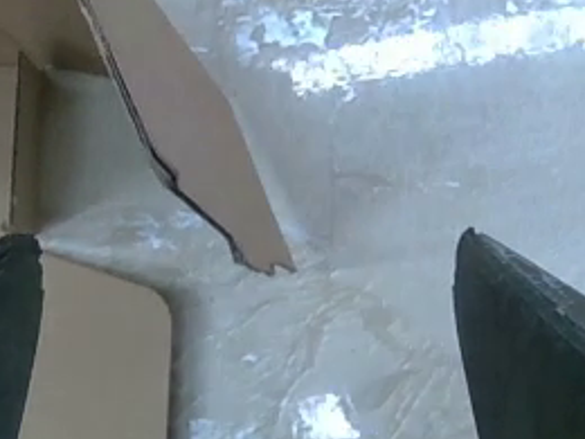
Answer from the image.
What distance is point column 415, row 39 from the camera at?
[1] 187.6 cm
[2] 52.4 cm
[3] 99.1 cm
[4] 27.7 cm
4
What distance is point column 583, row 228 from the camera at?
[1] 52.9 cm
[2] 27.4 cm
2
What distance is point column 574, row 70 from the camera at?
[1] 15.8 cm
[2] 27.2 cm
2
What distance is point column 212, row 334 from the camera at?
[1] 18.6 cm
[2] 28.8 cm
[3] 44.6 cm
2
What distance is point column 511, row 379 from the camera at?
[1] 37.9 cm
[2] 6.9 cm
[3] 12.1 cm
[4] 21.4 cm
3
What distance is point column 356, row 201 from the camera at?
[1] 15.4 cm
[2] 28.1 cm
2
What's the depth to point column 392, row 106?
[1] 16.2 cm
[2] 27.9 cm
2
